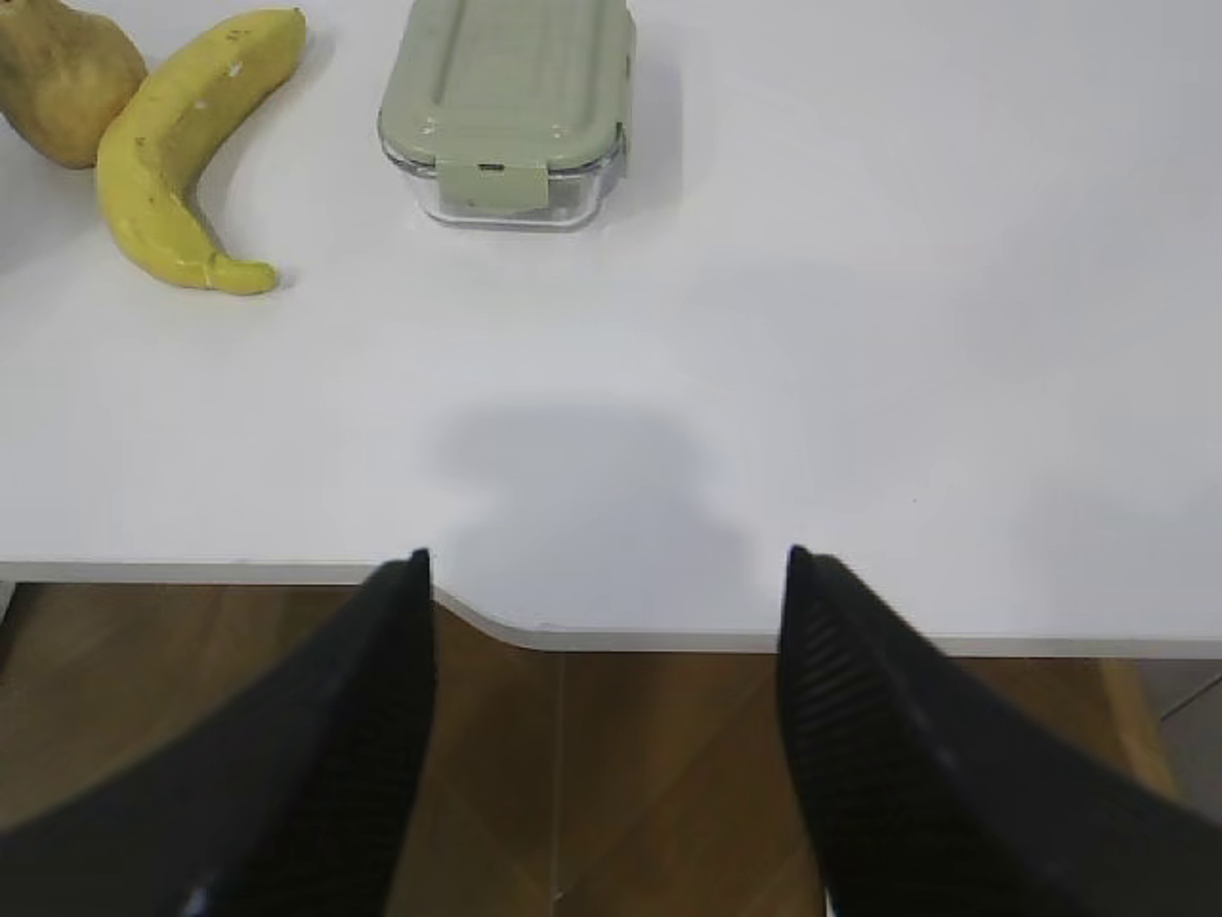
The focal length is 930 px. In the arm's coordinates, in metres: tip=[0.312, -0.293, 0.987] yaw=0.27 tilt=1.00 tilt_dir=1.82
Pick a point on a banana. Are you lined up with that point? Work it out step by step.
Banana: at (201, 94)
Spot straight below the gripper: (576, 860)
Error right in the image ≈ -0.177 m
Error up in the image ≈ 0.331 m
Image right, in the arm's axes = (cos(yaw), sin(yaw)) = (cos(0.27), sin(0.27)) = (0.964, 0.267)
Image up, in the arm's axes = (-sin(yaw), cos(yaw)) = (-0.267, 0.964)
Move = error right × image right + error up × image up = -0.177 × (0.964, 0.267) + 0.331 × (-0.267, 0.964) = (-0.259, 0.272) m
Goal = tip + move = (0.312, -0.293) + (-0.259, 0.272) = (0.053, -0.021) m
Distance to move = √((-0.259)² + 0.272²) = 0.376 m
Lined up (within 0.02 m)? 0.376 ≥ 0.02, so no
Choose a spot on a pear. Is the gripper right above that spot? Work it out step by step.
Pear: at (69, 65)
Spot straight below the gripper: (576, 860)
Error right in the image ≈ -0.226 m
Error up in the image ≈ 0.321 m
Image right, in the arm's axes = (cos(yaw), sin(yaw)) = (cos(0.27), sin(0.27)) = (0.964, 0.267)
Image up, in the arm's axes = (-sin(yaw), cos(yaw)) = (-0.267, 0.964)
Move = error right × image right + error up × image up = -0.226 × (0.964, 0.267) + 0.321 × (-0.267, 0.964) = (-0.304, 0.249) m
Goal = tip + move = (0.312, -0.293) + (-0.304, 0.249) = (0.008, -0.044) m
Distance to move = √((-0.304)² + 0.249²) = 0.393 m
Lined up (within 0.02 m)? 0.393 ≥ 0.02, so no
